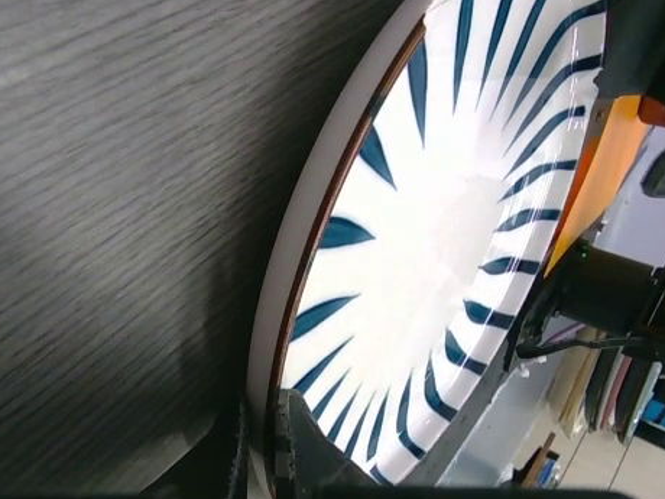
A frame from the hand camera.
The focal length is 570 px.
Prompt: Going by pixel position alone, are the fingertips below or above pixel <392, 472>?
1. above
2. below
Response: 1

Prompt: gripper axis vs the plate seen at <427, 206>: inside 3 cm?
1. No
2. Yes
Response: 1

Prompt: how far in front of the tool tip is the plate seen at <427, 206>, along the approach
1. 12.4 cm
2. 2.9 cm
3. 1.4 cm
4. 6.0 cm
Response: 4

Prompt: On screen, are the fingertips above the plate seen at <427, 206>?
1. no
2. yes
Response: 1

